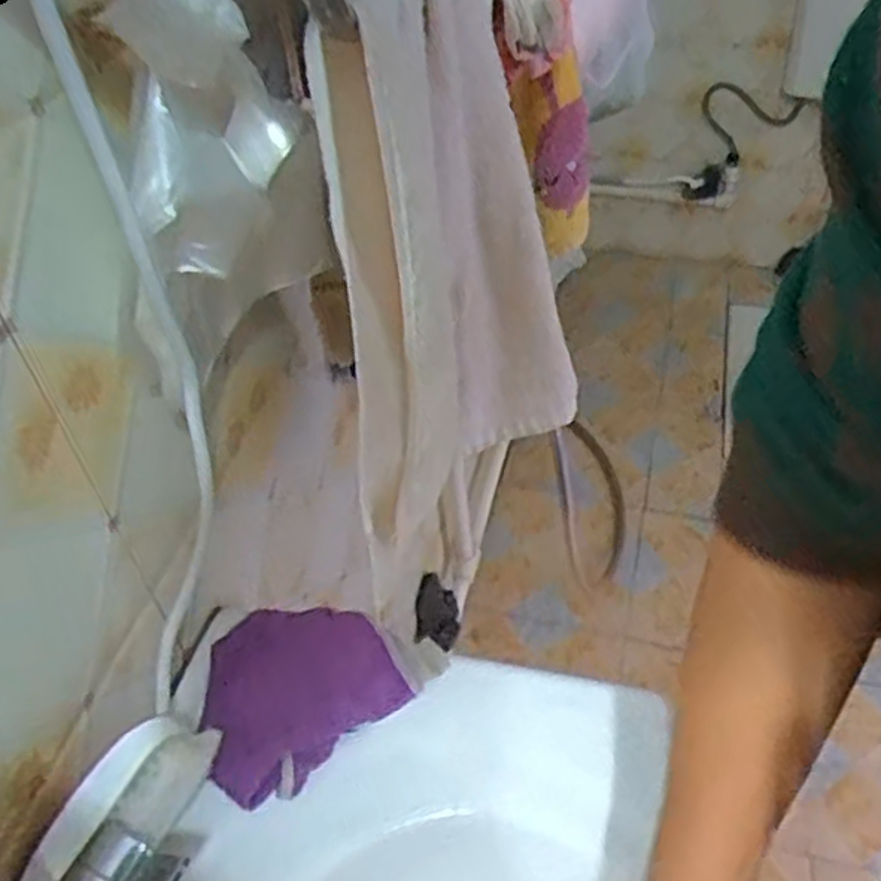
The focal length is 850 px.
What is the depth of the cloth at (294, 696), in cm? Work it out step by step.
Opposite edges: (210, 779), (383, 638)
Physical size: about 15.2 cm
Size in pixels = sqrt((383 - 210)^2 + (779 - 638)^2) = 223 px
Depth = focal length * physical size / size in pixels = 850 * 15.2 / 223 = 57.9 cm
